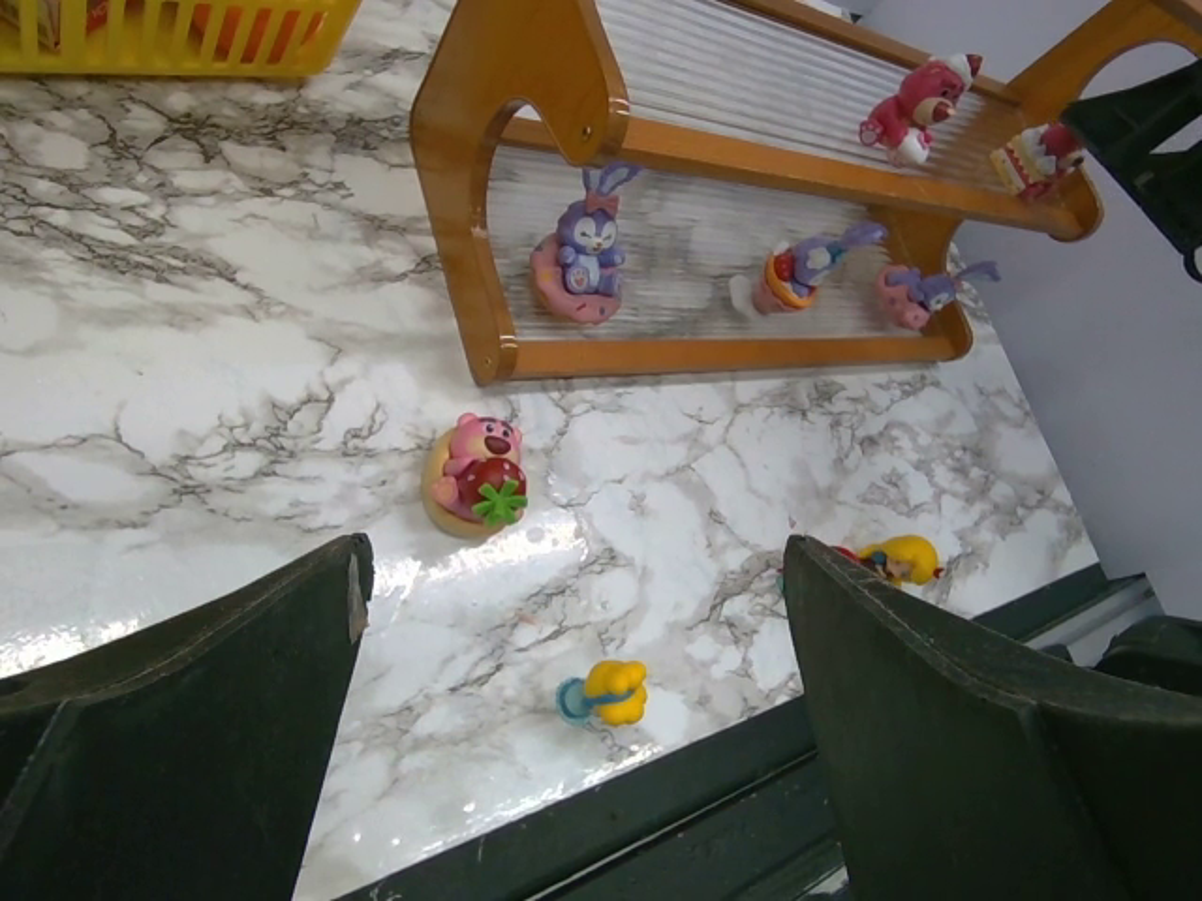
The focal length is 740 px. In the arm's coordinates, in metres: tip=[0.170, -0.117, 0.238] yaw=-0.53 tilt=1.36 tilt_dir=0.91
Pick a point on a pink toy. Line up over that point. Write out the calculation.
Pink toy: at (928, 94)
Where the gripper would land: (331, 693)
Error right in the image ≈ 0.234 m
Error up in the image ≈ 0.318 m
Image right, in the arm's axes = (cos(yaw), sin(yaw)) = (cos(-0.53), sin(-0.53)) = (0.863, -0.506)
Image up, in the arm's axes = (-sin(yaw), cos(yaw)) = (0.506, 0.863)
Move = error right × image right + error up × image up = 0.234 × (0.863, -0.506) + 0.318 × (0.506, 0.863) = (0.363, 0.156) m
New position = tip + move = (0.170, -0.117) + (0.363, 0.156) = (0.533, 0.039) m
Length of the move = √(0.363² + 0.156²) = 0.395 m
Already lined up (within 0.02 m)? 0.395 ≥ 0.02, so no
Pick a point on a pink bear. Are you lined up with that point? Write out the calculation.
Pink bear: at (481, 436)
Where the gripper would land: (331, 693)
Error right in the image ≈ 0.046 m
Error up in the image ≈ 0.123 m
Image right, in the arm's axes = (cos(yaw), sin(yaw)) = (cos(-0.53), sin(-0.53)) = (0.863, -0.506)
Image up, in the arm's axes = (-sin(yaw), cos(yaw)) = (0.506, 0.863)
Move = error right × image right + error up × image up = 0.046 × (0.863, -0.506) + 0.123 × (0.506, 0.863) = (0.102, 0.083) m
New position = tip + move = (0.170, -0.117) + (0.102, 0.083) = (0.272, -0.034) m
Length of the move = √(0.102² + 0.083²) = 0.132 m
Lined up (within 0.02 m)? 0.132 ≥ 0.02, so no
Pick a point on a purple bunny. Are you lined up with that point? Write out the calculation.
Purple bunny: at (586, 233)
Where the gripper would land: (331, 693)
Error right in the image ≈ 0.089 m
Error up in the image ≈ 0.254 m
Image right, in the arm's axes = (cos(yaw), sin(yaw)) = (cos(-0.53), sin(-0.53)) = (0.863, -0.506)
Image up, in the arm's axes = (-sin(yaw), cos(yaw)) = (0.506, 0.863)
Move = error right × image right + error up × image up = 0.089 × (0.863, -0.506) + 0.254 × (0.506, 0.863) = (0.205, 0.174) m
New position = tip + move = (0.170, -0.117) + (0.205, 0.174) = (0.375, 0.057) m
Length of the move = √(0.205² + 0.174²) = 0.269 m
Lined up (within 0.02 m)? 0.269 ≥ 0.02, so no
